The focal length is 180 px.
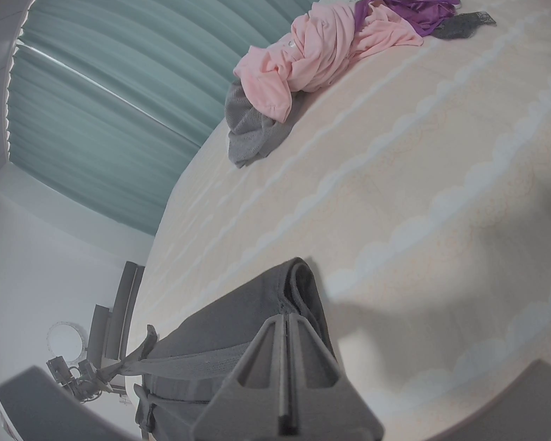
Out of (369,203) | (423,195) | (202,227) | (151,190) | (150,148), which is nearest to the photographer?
(423,195)

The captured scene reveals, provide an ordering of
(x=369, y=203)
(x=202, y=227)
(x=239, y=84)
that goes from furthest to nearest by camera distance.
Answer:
(x=202, y=227)
(x=239, y=84)
(x=369, y=203)

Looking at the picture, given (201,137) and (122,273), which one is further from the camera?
(122,273)

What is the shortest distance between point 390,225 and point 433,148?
0.213 ft

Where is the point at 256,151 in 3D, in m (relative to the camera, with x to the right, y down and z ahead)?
(-0.029, -0.105, 0.267)

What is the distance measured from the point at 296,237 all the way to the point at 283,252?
0.02 meters

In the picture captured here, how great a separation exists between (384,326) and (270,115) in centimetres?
27.6

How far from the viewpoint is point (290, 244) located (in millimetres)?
160

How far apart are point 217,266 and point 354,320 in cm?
19.7

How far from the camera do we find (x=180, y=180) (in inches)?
50.33

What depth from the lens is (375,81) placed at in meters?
0.17

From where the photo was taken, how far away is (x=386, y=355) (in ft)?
0.24

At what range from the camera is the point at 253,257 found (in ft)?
0.63

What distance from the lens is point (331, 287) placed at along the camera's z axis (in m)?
0.11

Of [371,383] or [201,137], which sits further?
[201,137]

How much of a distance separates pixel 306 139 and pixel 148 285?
0.78m

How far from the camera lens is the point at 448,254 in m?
0.07

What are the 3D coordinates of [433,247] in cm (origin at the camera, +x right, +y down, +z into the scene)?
(8.5, 1.4, 7.8)

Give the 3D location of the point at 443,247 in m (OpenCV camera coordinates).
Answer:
(0.089, 0.014, 0.074)

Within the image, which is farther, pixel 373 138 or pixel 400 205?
pixel 373 138

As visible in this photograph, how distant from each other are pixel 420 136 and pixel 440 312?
119 millimetres

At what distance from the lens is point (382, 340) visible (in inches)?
3.06

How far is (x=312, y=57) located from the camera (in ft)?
0.63
